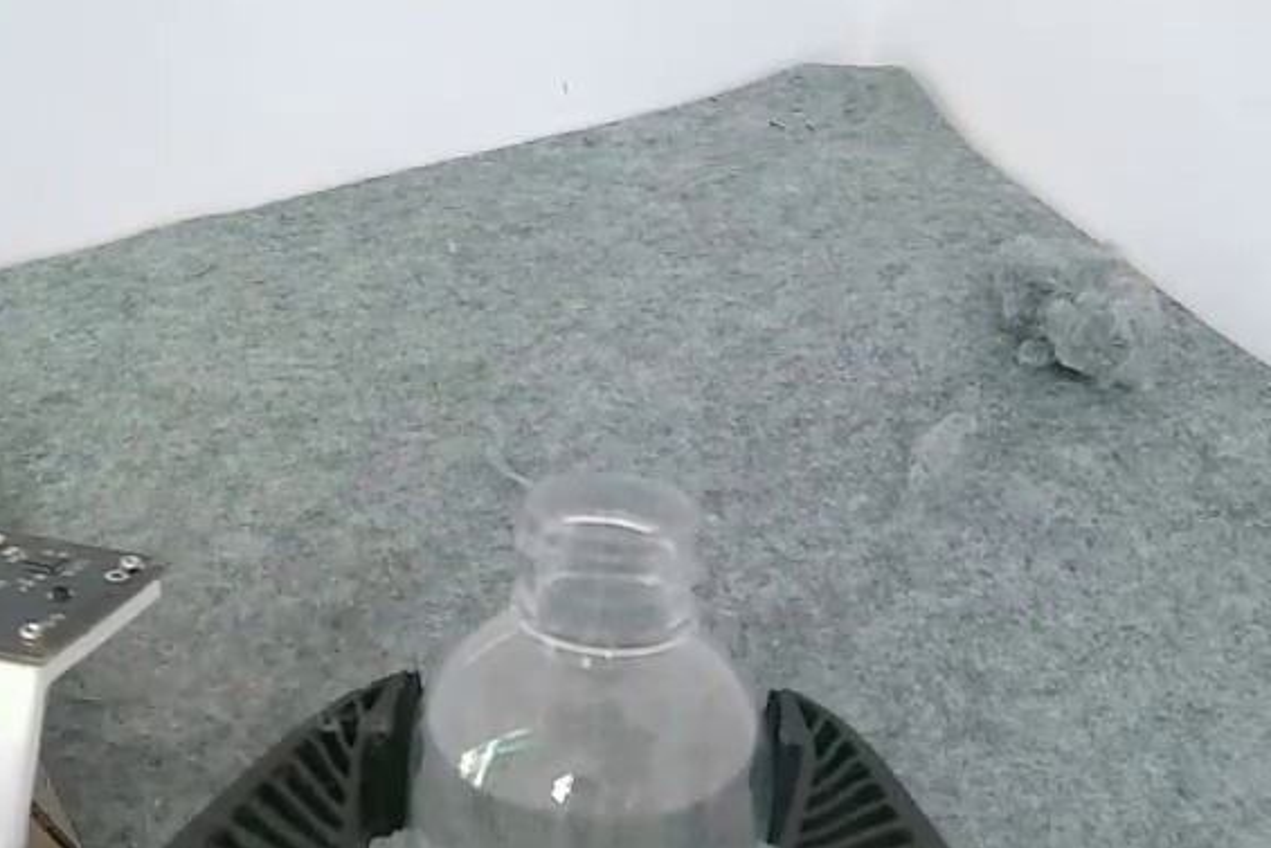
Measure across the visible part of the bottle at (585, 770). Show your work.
True span ≈ 4.3 cm
Endpoints: (413, 769), (766, 773)
Span in the image = √((766 - 413)² + (773 - 769)²) = 353 px
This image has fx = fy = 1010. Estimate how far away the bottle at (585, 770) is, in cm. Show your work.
Distance from the camera = focal length × true span / span in the image = 1010 × 4.3 / 353 = 12.3 cm
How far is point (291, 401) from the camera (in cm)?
41.1
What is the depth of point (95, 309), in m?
0.452
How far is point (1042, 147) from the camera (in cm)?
59.3
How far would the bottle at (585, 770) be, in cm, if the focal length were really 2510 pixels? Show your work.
Distance from the camera = focal length × true span / span in the image = 2510 × 4.3 / 353 = 30.6 cm
